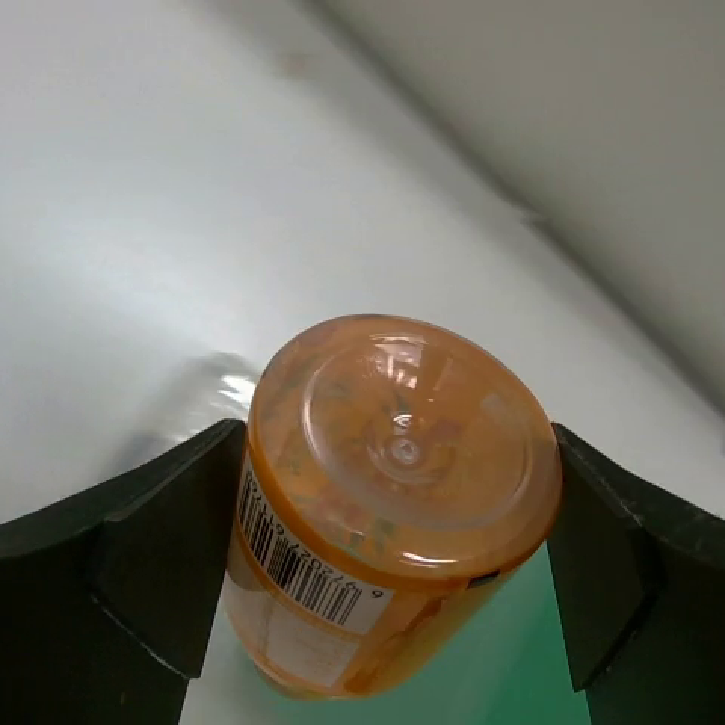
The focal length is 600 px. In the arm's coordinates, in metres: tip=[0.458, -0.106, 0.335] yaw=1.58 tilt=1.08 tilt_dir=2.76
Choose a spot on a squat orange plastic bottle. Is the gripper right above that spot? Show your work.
Squat orange plastic bottle: at (401, 472)
Spot straight below the gripper: (390, 434)
Offset right in the image ≈ -0.021 m
Offset up in the image ≈ -0.005 m
Image right, in the arm's axes = (cos(yaw), sin(yaw)) = (cos(1.58), sin(1.58)) = (-0.009, 1.000)
Image up, in the arm's axes = (-sin(yaw), cos(yaw)) = (-1.000, -0.009)
Move = offset right × image right + offset up × image up = -0.021 × (-0.009, 1.000) + (-0.005) × (-1.000, -0.009) = (0.005, -0.021) m
Target = tip + move = (0.458, -0.106) + (0.005, -0.021) = (0.463, -0.127) m
Length of the move = √(0.005² + (-0.021)²) = 0.022 m
Lined up (within 0.02 m)? 0.022 ≥ 0.02, so no
